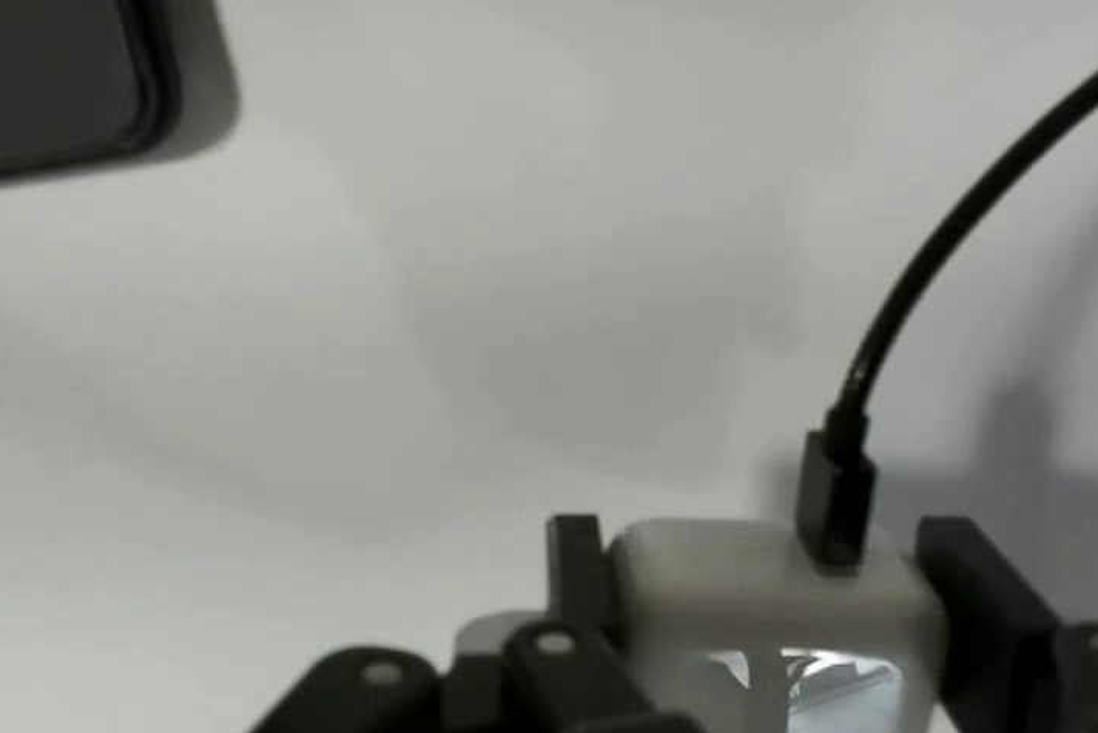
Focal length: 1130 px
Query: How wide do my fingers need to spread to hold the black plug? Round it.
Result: 1 cm
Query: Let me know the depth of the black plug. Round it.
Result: Roughly 15 cm from the viewpoint.
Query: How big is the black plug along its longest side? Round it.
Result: About 2 cm, I think.
